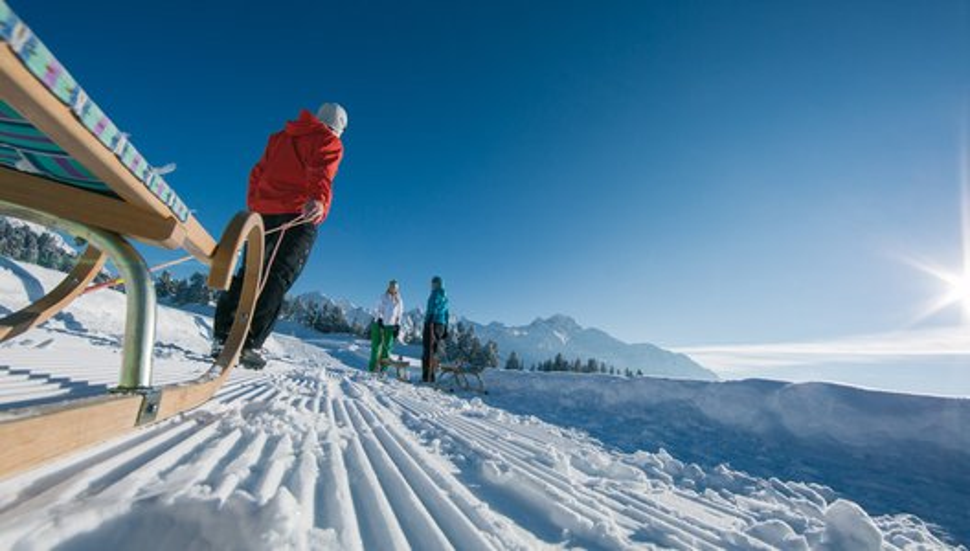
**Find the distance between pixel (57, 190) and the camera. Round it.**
1.6 m

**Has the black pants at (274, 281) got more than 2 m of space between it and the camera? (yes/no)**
yes

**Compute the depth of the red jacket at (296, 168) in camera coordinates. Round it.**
3.3 m

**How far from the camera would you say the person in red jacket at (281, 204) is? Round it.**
3.2 m

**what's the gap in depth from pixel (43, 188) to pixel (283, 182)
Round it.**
1.6 m

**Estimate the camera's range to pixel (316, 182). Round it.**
3.2 m

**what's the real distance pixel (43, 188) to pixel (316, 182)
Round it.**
1.6 m

